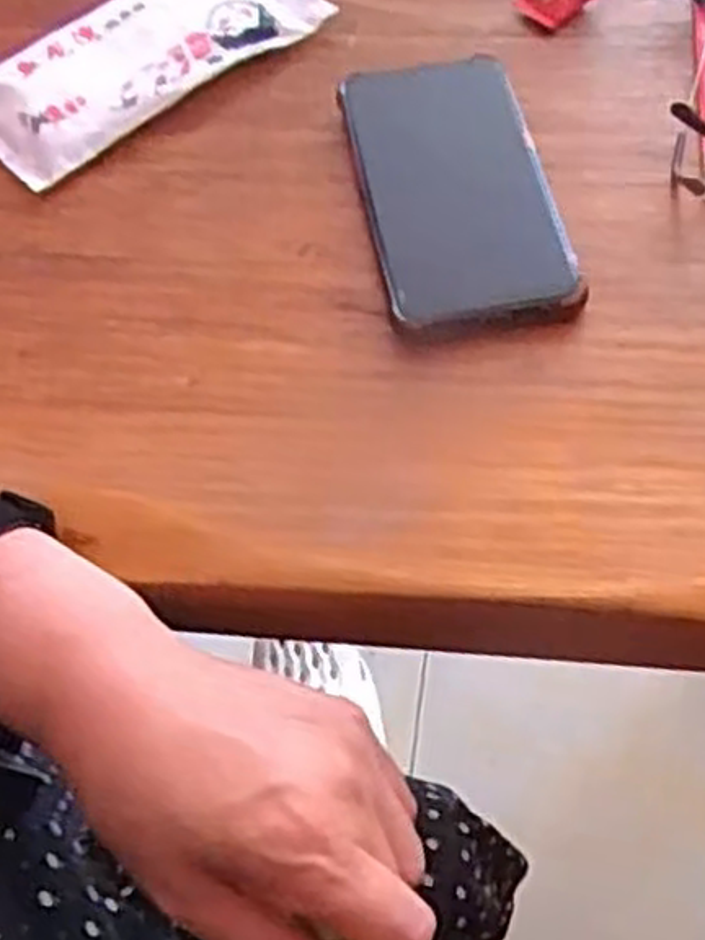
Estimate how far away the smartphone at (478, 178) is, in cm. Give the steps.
Edge pixels: (432, 62), (497, 323)
Actual size parallel to the image plane ≈ 11.3 cm
Size in the image = sqrt((497 - 432)^2 + (323 - 62)^2) = 269 px
Focal length ≈ 1120 px
Depth = focal length * actual size / size in the image = 1120 * 11.3 / 269 = 47.0 cm
